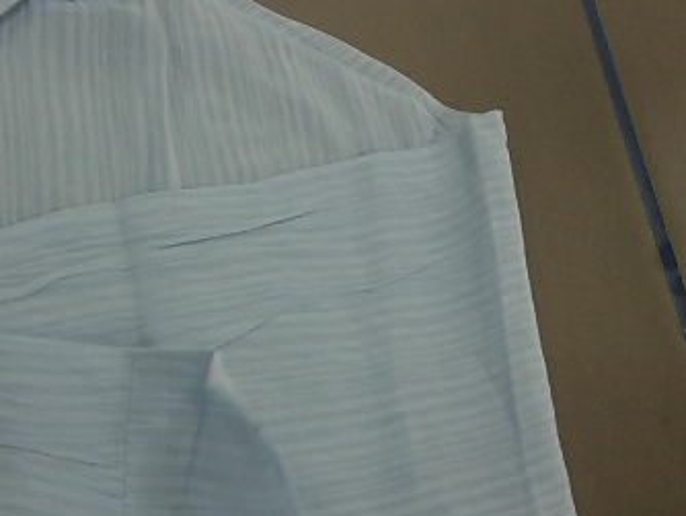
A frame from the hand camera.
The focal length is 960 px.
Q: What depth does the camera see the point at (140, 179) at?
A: It's 33.3 centimetres away.
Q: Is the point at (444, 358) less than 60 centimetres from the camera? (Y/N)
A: Y
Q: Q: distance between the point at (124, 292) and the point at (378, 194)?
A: Just about 12.0 centimetres.
